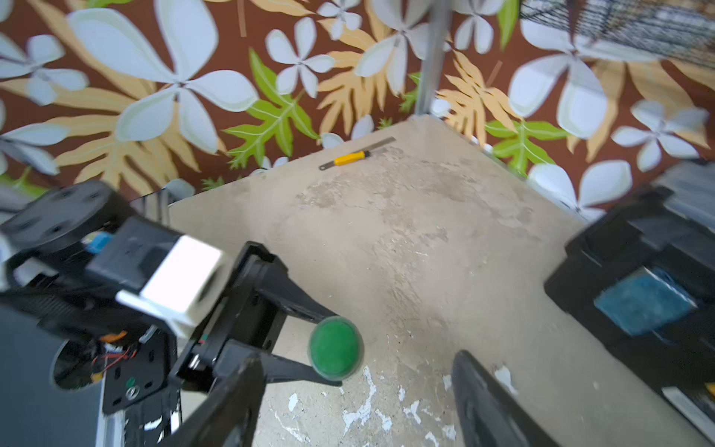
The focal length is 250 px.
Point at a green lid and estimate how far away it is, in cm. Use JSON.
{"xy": [336, 340], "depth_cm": 15.2}
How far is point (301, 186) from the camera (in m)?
0.57
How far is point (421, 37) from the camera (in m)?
0.65
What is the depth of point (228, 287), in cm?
19.0
